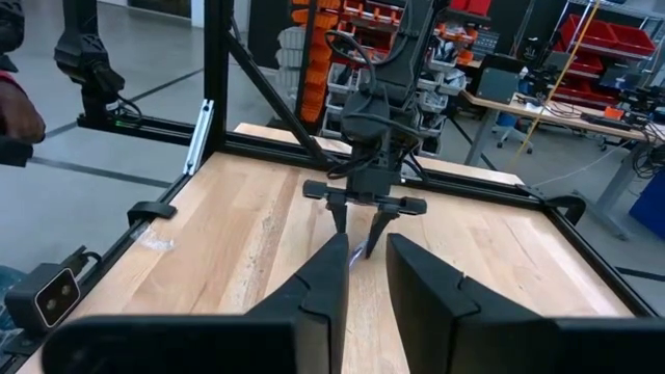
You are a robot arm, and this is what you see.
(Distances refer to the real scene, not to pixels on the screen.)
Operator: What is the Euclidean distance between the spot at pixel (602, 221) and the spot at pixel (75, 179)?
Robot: 12.3 feet
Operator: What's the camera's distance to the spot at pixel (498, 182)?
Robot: 2.6 feet
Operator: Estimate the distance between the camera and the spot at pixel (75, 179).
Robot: 6.2 feet
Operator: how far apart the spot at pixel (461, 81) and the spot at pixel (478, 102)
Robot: 0.6 feet
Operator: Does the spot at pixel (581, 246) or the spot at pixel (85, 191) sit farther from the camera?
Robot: The spot at pixel (85, 191)
